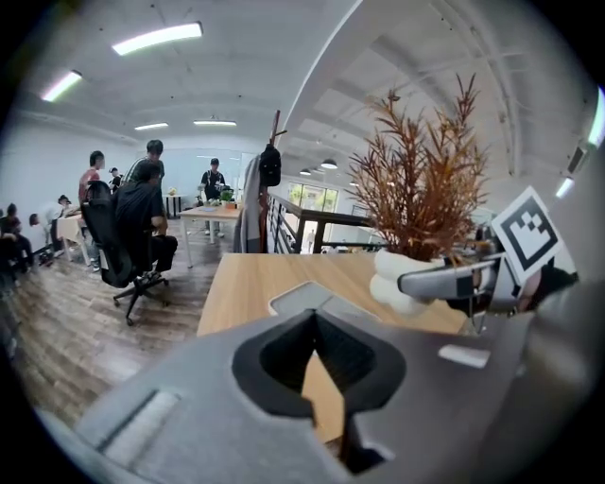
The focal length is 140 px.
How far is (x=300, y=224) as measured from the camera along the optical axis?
3.222ft

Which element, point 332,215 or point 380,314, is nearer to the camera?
point 380,314

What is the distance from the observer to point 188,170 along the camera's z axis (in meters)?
3.523

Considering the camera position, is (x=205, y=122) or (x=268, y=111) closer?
(x=205, y=122)

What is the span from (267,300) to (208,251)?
2273 mm

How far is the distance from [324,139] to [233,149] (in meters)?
3.190

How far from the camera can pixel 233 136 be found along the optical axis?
12.088 feet

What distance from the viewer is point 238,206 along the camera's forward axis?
2.127 m

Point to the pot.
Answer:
(386,291)

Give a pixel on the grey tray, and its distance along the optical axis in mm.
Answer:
[303,297], 492 mm

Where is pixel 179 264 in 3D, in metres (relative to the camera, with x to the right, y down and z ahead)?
(-1.839, 0.344, 1.594)

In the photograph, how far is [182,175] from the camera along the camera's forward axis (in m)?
3.468

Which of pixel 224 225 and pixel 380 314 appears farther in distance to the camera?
pixel 224 225

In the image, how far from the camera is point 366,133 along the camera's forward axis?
380.5 cm

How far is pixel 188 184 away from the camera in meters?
3.655

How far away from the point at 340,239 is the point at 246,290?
5829 mm

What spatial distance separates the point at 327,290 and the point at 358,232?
5.783m

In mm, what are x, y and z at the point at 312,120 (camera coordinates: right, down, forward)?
(98, -3619, 3569)

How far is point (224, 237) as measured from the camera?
9.328 feet
